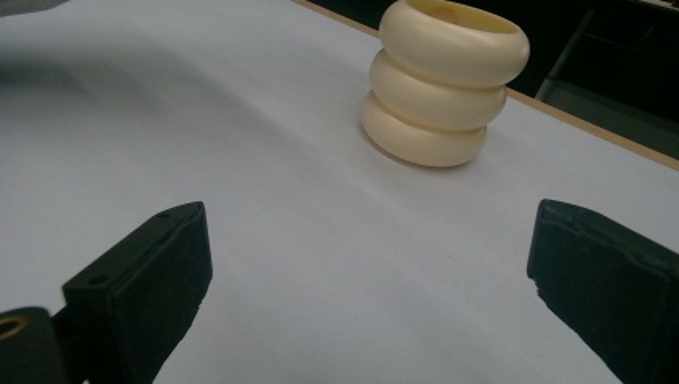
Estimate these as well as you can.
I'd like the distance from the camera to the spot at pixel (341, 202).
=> ~216 mm.
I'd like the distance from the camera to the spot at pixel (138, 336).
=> ~63 mm.
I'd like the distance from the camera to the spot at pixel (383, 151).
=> ~271 mm.
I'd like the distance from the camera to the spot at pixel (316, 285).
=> ~167 mm.
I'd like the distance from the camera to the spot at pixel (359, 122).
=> ~298 mm.
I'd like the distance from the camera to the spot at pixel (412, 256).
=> ~193 mm.
